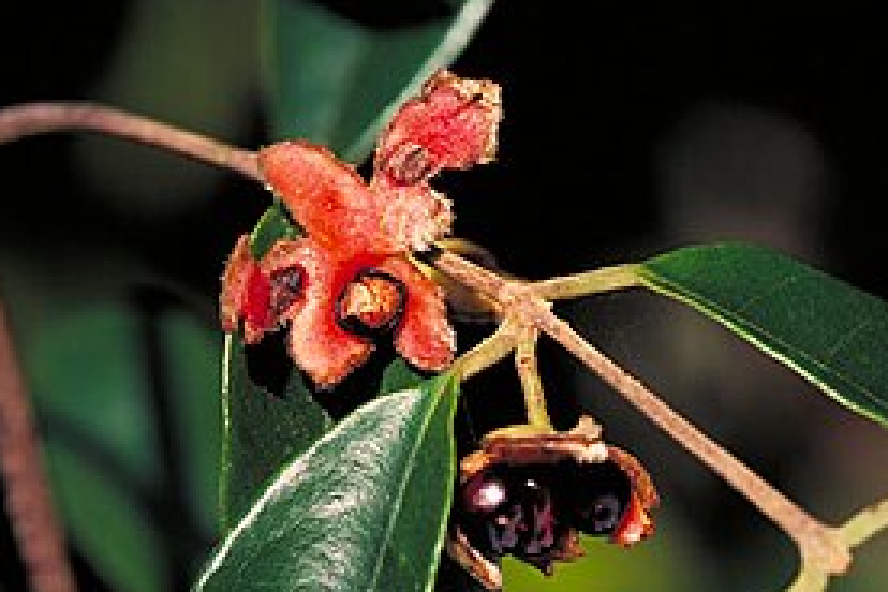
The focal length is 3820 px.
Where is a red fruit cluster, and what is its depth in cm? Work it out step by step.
Location: (365, 239)
Edge pixels: (291, 355), (474, 82)
Size in pixels = √((474 − 291)² + (355 − 82)²) = 329 px
Physical size ≈ 2.8 cm
Depth = focal length × physical size / size in pixels = 3820 × 2.8 / 329 = 32.5 cm
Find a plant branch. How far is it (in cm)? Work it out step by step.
Location: (654, 410)
Edge pixels: (439, 252), (847, 564)
Size in pixels = √((847 − 439)² + (564 − 252)²) = 514 px
Physical size ≈ 4.2 cm
Depth = focal length × physical size / size in pixels = 3820 × 4.2 / 514 = 31.2 cm
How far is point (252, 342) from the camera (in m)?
0.327
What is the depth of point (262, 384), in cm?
33.2
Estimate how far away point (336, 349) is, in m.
0.324
